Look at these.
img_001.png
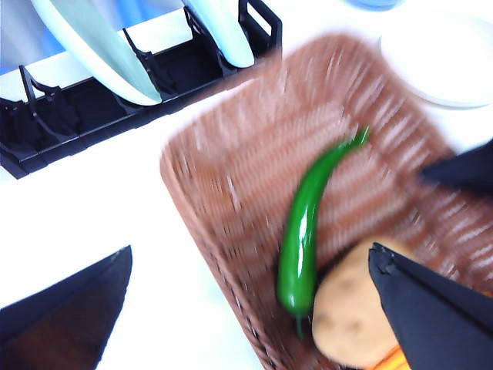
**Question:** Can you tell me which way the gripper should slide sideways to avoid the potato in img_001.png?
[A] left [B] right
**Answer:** A

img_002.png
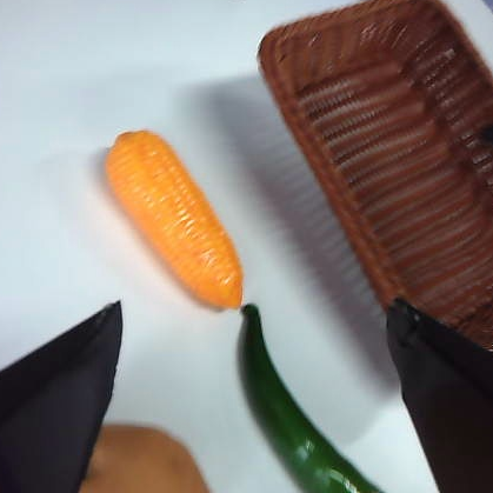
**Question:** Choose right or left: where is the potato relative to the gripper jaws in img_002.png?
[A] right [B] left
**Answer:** B

